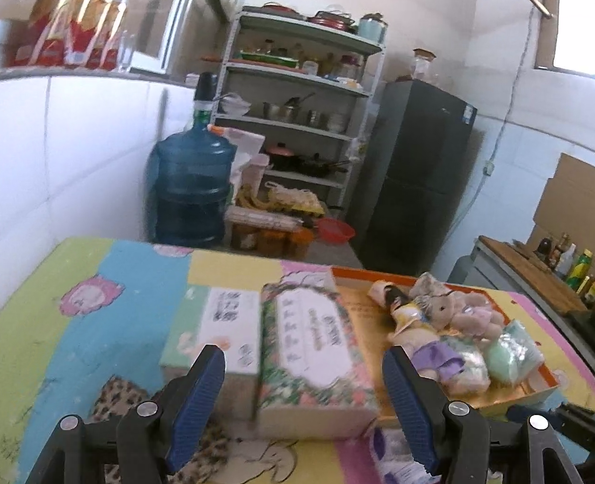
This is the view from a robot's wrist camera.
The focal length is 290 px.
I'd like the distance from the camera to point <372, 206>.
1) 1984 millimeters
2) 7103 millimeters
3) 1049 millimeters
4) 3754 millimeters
1
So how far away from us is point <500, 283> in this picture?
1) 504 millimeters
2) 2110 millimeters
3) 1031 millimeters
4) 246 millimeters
3
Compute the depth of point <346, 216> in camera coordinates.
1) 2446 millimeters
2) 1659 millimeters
1
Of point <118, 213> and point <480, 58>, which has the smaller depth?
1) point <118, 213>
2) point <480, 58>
1
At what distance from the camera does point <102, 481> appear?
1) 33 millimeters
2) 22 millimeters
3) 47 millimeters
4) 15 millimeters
3
